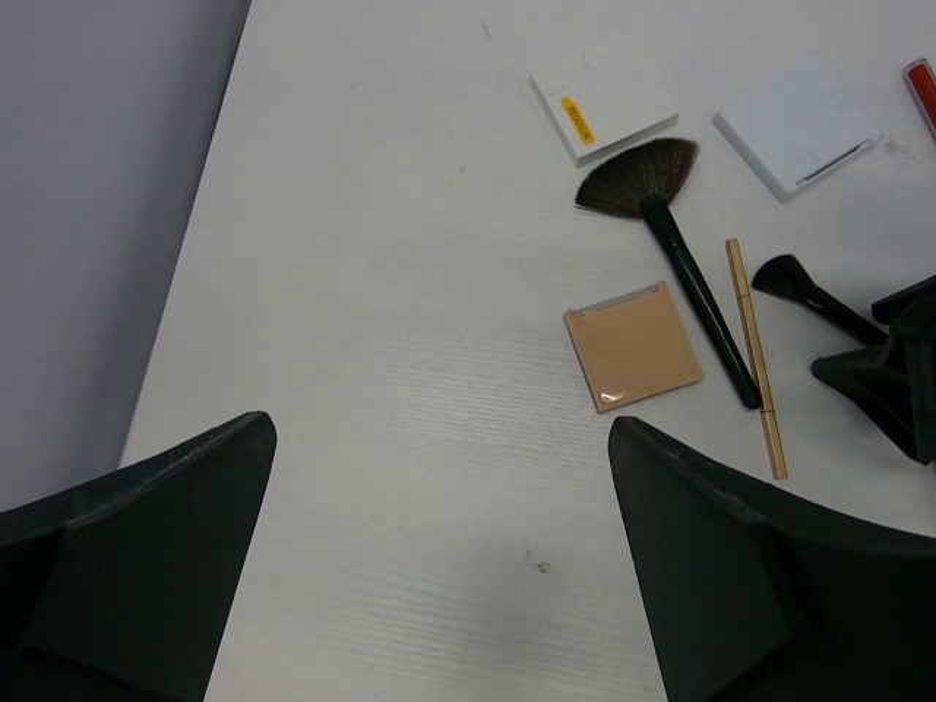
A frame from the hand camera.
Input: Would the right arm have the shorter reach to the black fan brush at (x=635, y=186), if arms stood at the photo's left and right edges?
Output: yes
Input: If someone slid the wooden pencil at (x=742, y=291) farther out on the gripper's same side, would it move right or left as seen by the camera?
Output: right
